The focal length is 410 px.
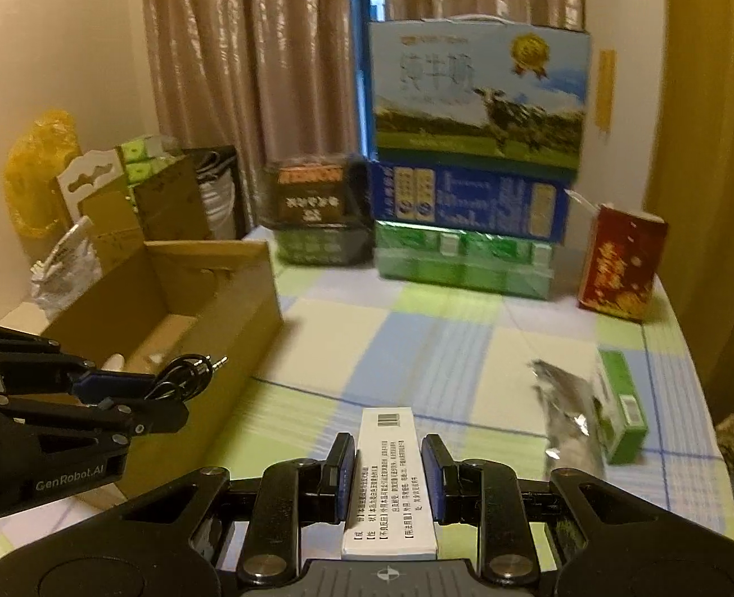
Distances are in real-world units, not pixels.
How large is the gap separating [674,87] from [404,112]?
1.554 feet

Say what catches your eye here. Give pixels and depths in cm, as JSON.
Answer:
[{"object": "long white medicine box", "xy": [389, 478], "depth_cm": 10.6}, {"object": "green-and-white medicine box", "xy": [622, 405], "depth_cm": 34.2}]

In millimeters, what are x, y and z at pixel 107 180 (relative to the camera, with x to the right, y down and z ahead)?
(-1011, -486, 1381)

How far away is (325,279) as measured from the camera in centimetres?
67.5

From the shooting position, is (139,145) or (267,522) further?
(139,145)

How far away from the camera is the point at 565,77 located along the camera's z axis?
0.409 m

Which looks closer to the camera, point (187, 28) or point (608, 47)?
point (608, 47)

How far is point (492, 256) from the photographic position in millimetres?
576

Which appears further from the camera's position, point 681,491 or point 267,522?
point 681,491

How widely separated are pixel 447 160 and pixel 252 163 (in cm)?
134.7

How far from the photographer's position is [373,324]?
1.871 ft

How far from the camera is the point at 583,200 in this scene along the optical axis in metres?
0.478

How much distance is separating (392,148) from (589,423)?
1.375 ft

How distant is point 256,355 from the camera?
1.656 ft

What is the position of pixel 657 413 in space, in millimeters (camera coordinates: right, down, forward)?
(336, 124, 390)

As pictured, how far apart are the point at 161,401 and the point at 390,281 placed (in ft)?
1.609

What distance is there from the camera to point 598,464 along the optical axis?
31.7 centimetres

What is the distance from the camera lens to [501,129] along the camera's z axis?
0.480 metres
